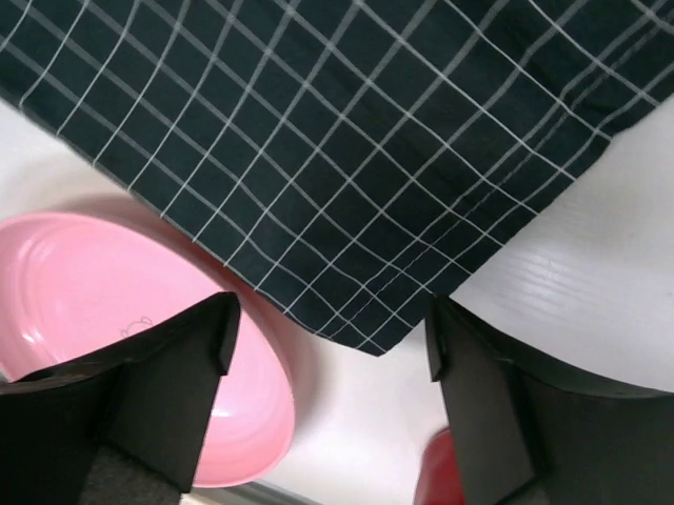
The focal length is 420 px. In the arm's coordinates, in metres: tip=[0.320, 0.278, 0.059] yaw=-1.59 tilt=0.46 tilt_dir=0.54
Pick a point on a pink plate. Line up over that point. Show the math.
Pink plate: pixel (85, 283)
Where the gripper would land: (353, 258)
Gap right in the picture ~ -0.159 m
Gap up in the picture ~ -0.040 m
Picture right, in the arm's axes = (cos(yaw), sin(yaw)) = (cos(-1.59), sin(-1.59)) = (-0.019, -1.000)
Picture up, in the arm's axes = (-sin(yaw), cos(yaw)) = (1.000, -0.019)
Move = gap right * picture right + gap up * picture up = -0.159 * (-0.019, -1.000) + (-0.040) * (1.000, -0.019) = (-0.037, 0.160) m
New position = tip + move = (0.320, 0.278) + (-0.037, 0.160) = (0.283, 0.438) m
Distance to move = sqrt((-0.037)**2 + 0.160**2) = 0.164 m
Lined up already (within 0.02 m)? 0.164 >= 0.02, so no
